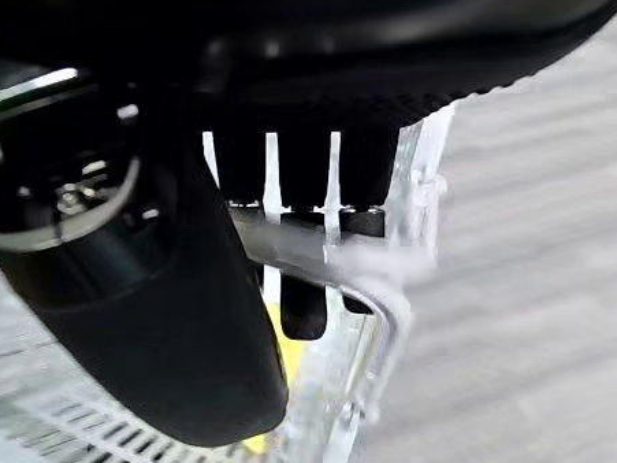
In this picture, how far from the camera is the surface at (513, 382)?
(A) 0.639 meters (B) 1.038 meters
(A) 0.639 meters
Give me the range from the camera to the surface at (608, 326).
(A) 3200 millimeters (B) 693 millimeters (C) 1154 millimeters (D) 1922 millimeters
(B) 693 millimeters
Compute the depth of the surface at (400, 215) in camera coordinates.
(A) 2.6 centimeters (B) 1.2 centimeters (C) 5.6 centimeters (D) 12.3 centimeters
(D) 12.3 centimeters
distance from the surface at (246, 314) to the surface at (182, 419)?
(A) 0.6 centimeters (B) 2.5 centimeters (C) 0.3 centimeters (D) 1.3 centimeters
(B) 2.5 centimeters
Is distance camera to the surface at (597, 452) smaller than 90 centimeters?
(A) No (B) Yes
(B) Yes
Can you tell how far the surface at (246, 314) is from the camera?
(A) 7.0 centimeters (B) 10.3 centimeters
(A) 7.0 centimeters
